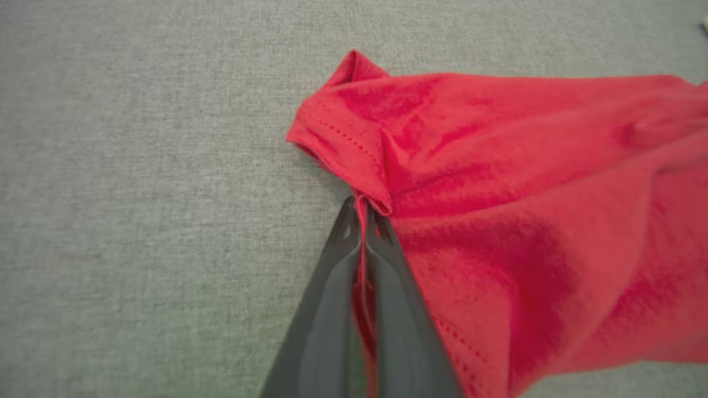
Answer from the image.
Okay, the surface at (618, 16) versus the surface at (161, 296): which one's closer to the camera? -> surface at (161, 296)
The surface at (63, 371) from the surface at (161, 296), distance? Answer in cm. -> 4
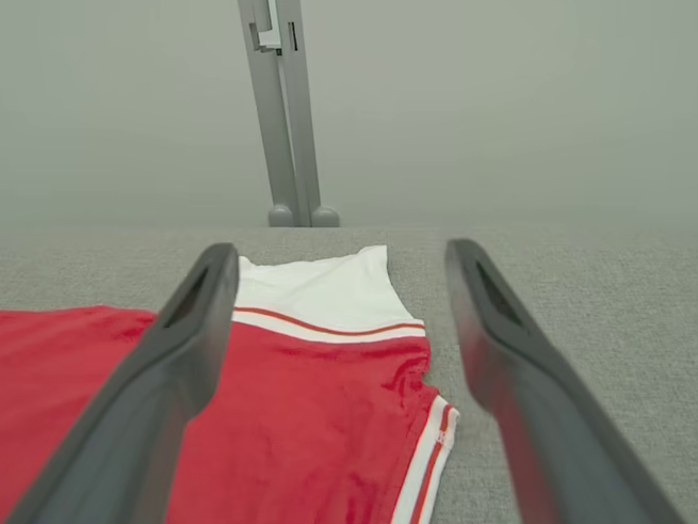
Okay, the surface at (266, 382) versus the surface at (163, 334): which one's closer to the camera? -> surface at (163, 334)
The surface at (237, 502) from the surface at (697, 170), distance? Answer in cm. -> 69
